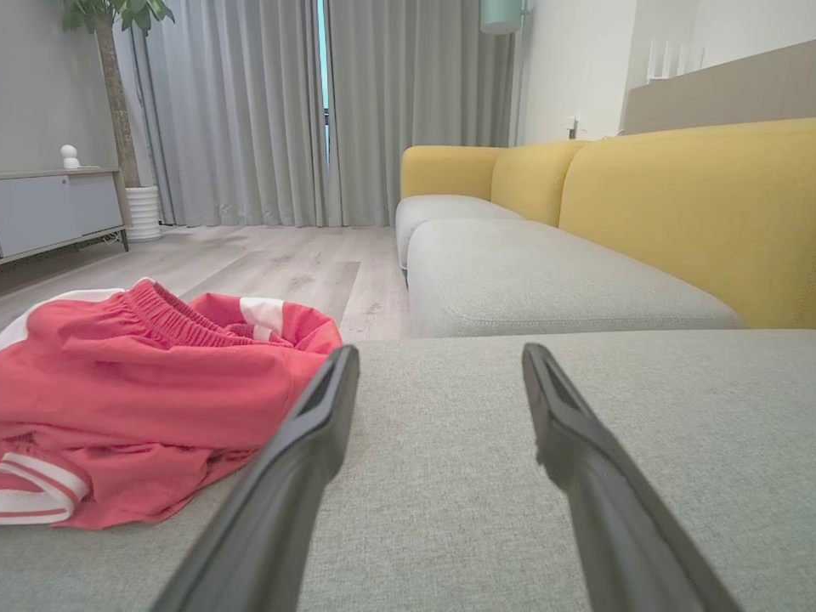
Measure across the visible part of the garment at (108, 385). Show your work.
Real size ~ 14.1 cm
Endpoints: (94, 289), (128, 522)
Apparent size = sqrt((128 - 94)**2 + (522 - 289)**2) = 235 px
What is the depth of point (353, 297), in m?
1.834
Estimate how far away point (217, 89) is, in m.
3.276
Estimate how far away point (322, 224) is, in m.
3.712
